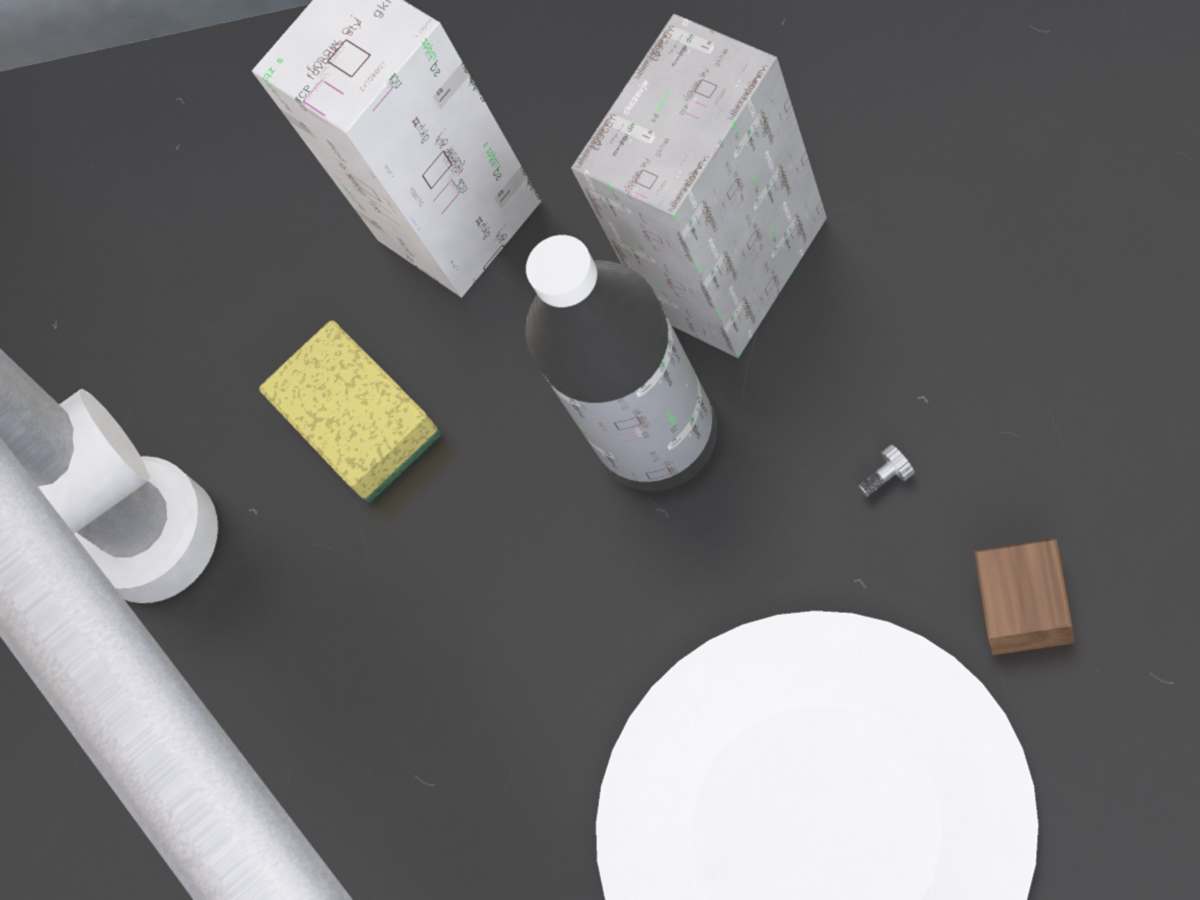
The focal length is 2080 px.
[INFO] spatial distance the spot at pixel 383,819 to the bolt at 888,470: 0.320 m.
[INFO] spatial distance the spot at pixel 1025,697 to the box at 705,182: 0.300 m.
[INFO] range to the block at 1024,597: 1.014 m.
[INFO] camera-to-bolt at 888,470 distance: 1.076 m.
